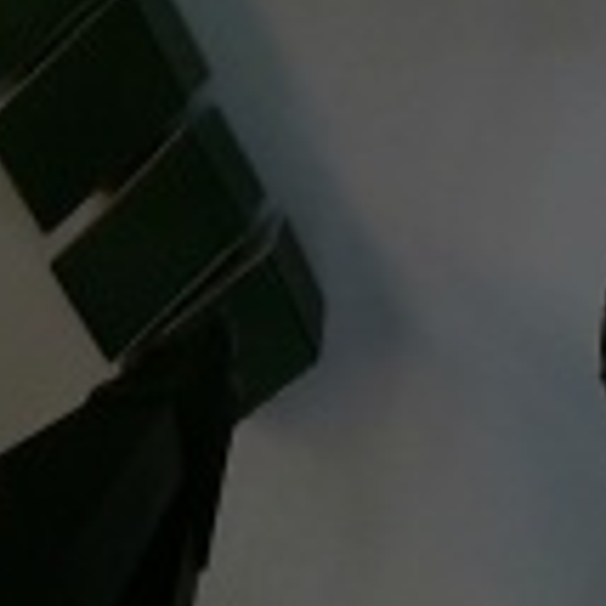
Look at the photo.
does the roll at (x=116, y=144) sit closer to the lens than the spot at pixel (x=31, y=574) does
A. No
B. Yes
A. No
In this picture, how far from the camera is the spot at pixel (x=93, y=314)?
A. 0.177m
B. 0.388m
A. 0.177m
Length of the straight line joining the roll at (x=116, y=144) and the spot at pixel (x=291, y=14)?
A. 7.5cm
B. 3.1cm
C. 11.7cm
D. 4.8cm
D. 4.8cm
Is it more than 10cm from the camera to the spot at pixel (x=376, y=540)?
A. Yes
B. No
A. Yes
